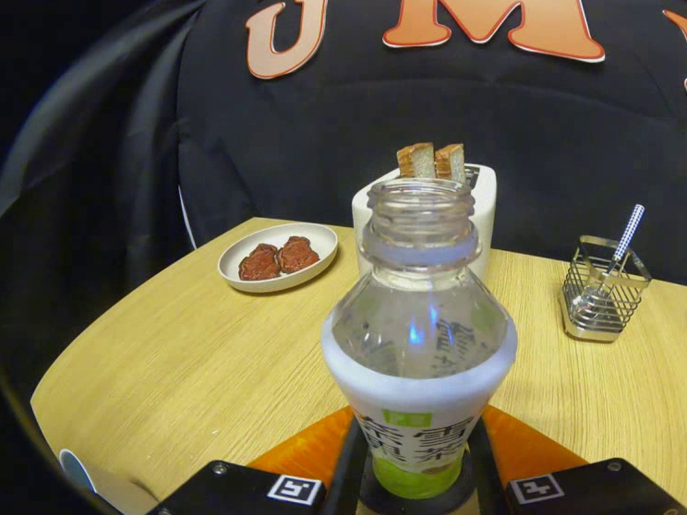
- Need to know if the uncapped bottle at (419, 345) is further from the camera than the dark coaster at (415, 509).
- Nope.
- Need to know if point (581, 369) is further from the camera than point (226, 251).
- Nope.
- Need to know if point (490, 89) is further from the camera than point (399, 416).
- Yep.
